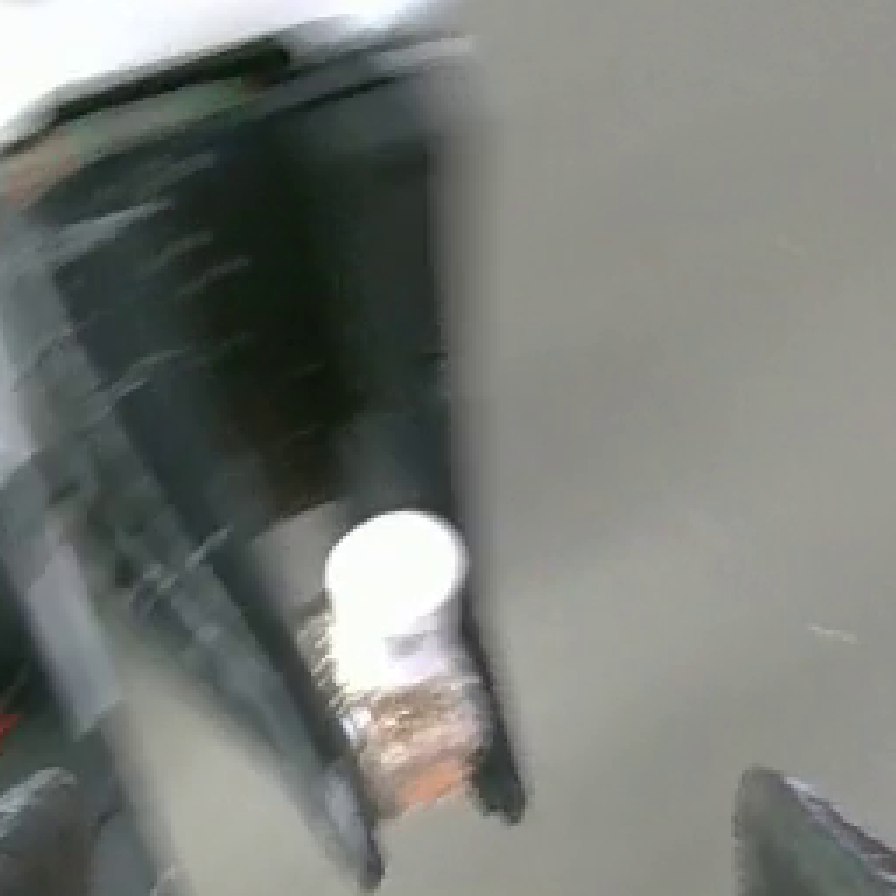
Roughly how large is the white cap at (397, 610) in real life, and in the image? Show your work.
Actual size ≈ 2.7 cm
Edge pixels: (397, 512), (397, 684)
Size in the image = 684 - 512 = 172 px
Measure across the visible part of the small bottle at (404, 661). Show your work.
Actual size ≈ 2.2 cm
Edge pixels: (331, 670), (466, 654)
Size in the image = sqrt((466 - 331)^2 + (670 - 654)^2) = 136 px
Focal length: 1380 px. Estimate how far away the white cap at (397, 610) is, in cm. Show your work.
Depth = focal length * actual size / size in the image = 1380 * 2.7 / 172 = 21.7 cm
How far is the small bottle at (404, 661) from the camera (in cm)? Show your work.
Depth = focal length * actual size / size in the image = 1380 * 2.2 / 136 = 22.3 cm
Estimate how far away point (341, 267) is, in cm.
22.0
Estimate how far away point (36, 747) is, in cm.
60.5
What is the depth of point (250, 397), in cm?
23.7
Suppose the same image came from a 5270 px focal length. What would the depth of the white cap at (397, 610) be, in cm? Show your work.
Depth = focal length * actual size / size in the image = 5270 * 2.7 / 172 = 82.7 cm
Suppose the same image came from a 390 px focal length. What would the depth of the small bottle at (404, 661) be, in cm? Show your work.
Depth = focal length * actual size / size in the image = 390 * 2.2 / 136 = 6.3 cm
